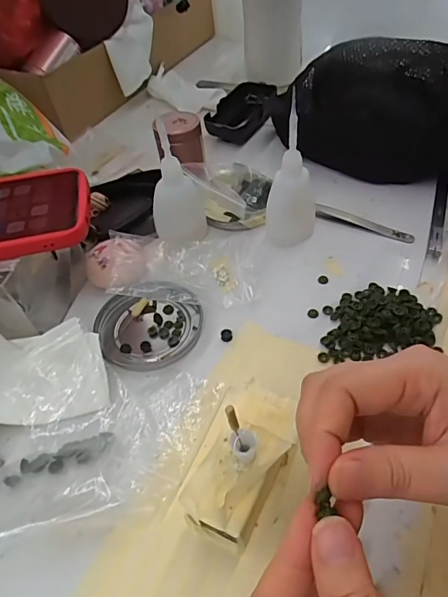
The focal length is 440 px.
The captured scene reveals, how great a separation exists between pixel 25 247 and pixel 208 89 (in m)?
0.378

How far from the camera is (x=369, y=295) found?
32.8cm

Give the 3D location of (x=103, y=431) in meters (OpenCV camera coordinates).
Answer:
(-0.077, 0.085, 0.287)

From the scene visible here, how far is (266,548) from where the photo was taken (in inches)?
9.13

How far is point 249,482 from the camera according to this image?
0.223m

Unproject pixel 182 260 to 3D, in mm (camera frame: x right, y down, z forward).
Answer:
(-34, -32, 374)

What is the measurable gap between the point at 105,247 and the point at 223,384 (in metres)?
0.159

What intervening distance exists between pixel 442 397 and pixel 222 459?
11.9 cm

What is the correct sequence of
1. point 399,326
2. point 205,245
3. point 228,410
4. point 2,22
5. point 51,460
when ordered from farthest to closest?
point 2,22
point 205,245
point 399,326
point 51,460
point 228,410

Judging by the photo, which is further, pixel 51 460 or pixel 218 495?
pixel 51 460

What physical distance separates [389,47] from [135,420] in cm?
41.9

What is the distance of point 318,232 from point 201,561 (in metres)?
0.278

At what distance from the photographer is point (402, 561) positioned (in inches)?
8.63

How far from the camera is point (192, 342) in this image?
327 millimetres

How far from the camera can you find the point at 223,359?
0.313 meters

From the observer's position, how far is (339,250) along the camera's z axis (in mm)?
378

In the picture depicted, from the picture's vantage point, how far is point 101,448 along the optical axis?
0.906 feet

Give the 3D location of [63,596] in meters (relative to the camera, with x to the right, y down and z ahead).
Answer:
(-0.082, 0.154, 0.231)

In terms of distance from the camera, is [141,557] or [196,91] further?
[196,91]

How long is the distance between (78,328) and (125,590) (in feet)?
0.534

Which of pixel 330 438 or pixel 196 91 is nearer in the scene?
pixel 330 438

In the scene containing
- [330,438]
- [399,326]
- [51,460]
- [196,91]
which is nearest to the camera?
[330,438]

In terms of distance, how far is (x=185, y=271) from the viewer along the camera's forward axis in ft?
1.201
